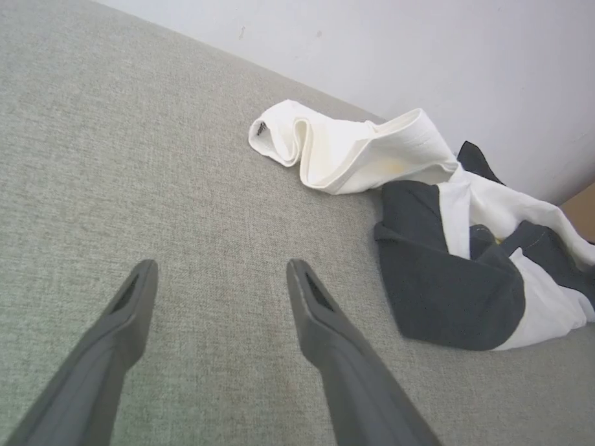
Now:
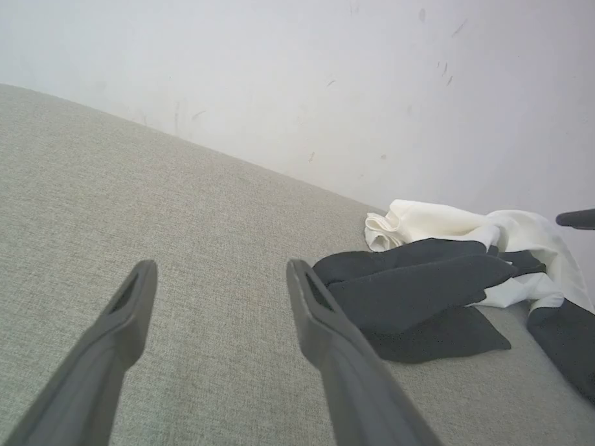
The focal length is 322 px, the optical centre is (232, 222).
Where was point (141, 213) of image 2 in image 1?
[12, 53]
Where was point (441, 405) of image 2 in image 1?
[366, 244]
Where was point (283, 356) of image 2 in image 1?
[199, 200]
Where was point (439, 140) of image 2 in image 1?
[377, 12]
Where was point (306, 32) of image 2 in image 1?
out of view
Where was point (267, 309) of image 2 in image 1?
[180, 156]
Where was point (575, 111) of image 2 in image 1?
out of view
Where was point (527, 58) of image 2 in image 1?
out of view
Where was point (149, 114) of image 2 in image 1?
out of view
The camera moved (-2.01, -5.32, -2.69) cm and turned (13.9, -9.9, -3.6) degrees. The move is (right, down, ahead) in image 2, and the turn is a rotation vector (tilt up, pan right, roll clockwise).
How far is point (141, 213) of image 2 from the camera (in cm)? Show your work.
In image 1: (12, 53)
Lens distortion: too large to triangulate
Depth by eye ≈ 26.3 cm
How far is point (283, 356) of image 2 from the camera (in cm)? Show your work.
In image 1: (199, 200)
Lens distortion: small
Corrected for the turn = (199, 200) rotated by (-13.9, 9.9, 3.6) degrees = (254, 279)
Parallax in y = 279 - 356 = -77 px
Pixels from centre = 279 - 222 = 57 px
Depth = (focal length · move down - pixels from centre · move ahead) / parallax = (322 · (-5.32) - 57 · (-2.69)) / (-77) = (-1713.04 - (-153.33)) / (-77) = -1559.71 / (-77) = 20.3 cm
